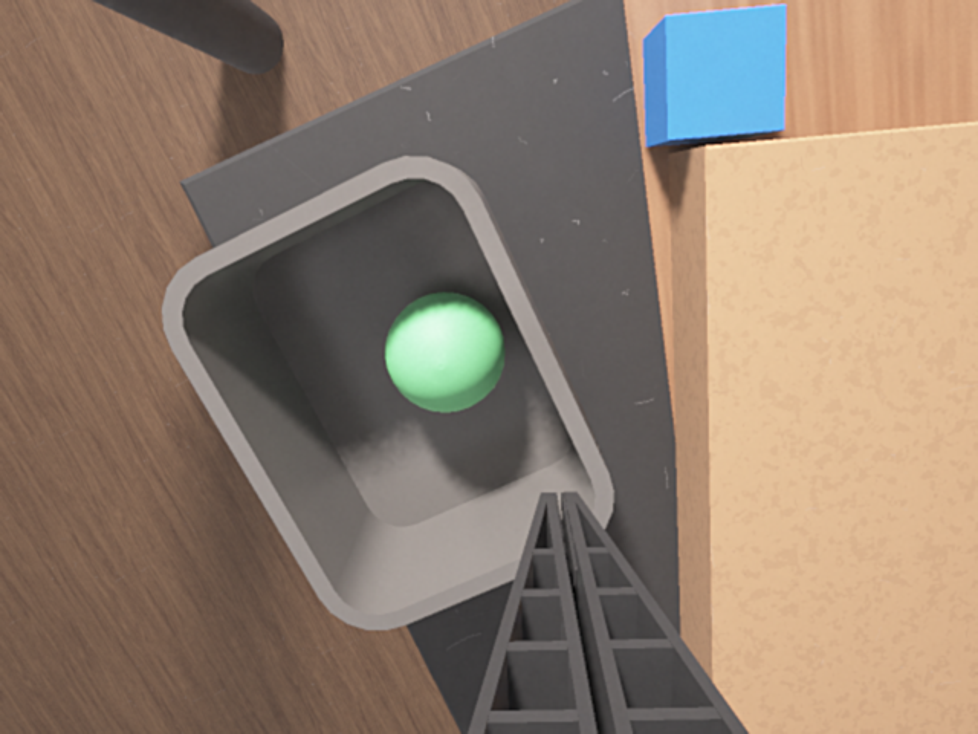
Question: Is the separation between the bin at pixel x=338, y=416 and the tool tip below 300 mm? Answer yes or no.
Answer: Yes.

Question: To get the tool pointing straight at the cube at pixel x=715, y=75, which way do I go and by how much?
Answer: Right 48 mm, then up 101 mm.

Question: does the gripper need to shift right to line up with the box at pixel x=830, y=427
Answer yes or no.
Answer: Yes.

